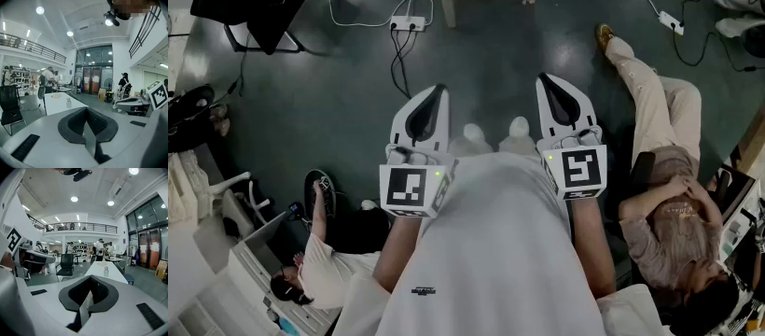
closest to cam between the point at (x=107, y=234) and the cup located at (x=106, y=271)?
The cup located at (x=106, y=271) is in front.
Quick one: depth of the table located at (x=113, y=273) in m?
Around 0.67 m.
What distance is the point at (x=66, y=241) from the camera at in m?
Depth: 4.82 m.
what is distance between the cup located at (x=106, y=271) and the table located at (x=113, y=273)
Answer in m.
About 0.15 m, straight-line.
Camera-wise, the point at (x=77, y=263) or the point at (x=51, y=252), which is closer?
It's the point at (x=77, y=263).
